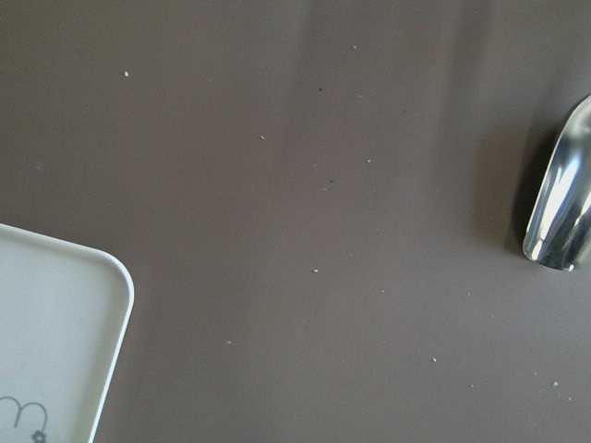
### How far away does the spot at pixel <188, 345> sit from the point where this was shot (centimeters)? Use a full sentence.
From the viewpoint of this photo, the spot at pixel <188, 345> is 32.5 cm away.

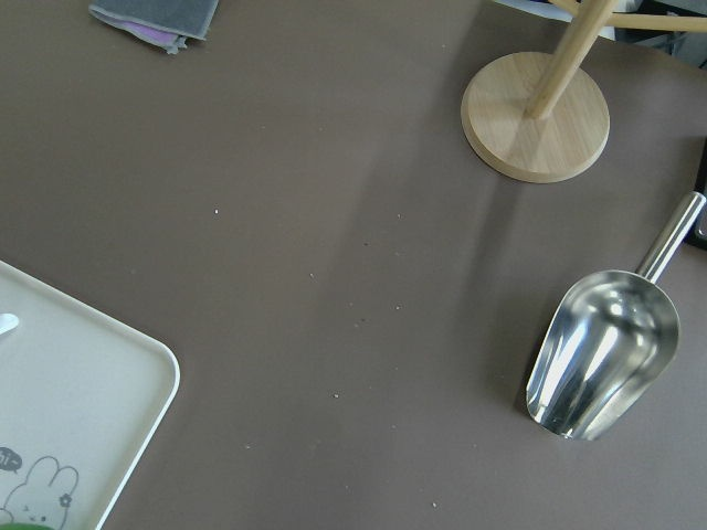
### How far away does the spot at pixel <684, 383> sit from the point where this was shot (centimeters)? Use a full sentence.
From the viewpoint of this photo, the spot at pixel <684, 383> is 45.0 cm away.

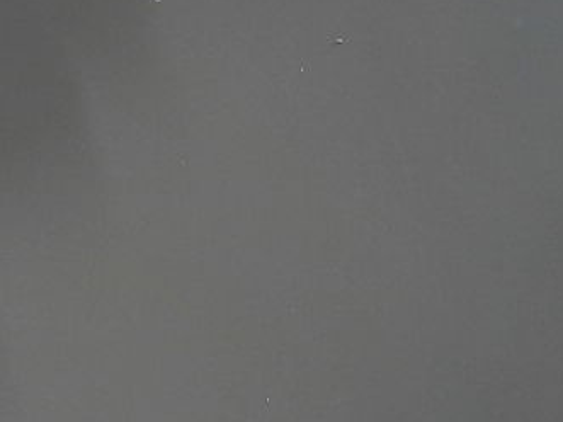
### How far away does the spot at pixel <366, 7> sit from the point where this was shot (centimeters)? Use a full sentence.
From the viewpoint of this photo, the spot at pixel <366, 7> is 38.4 cm away.

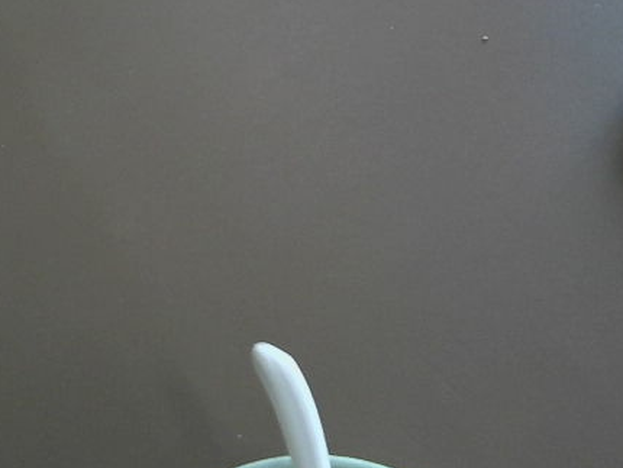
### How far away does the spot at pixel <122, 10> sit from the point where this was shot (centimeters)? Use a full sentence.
From the viewpoint of this photo, the spot at pixel <122, 10> is 34.4 cm away.

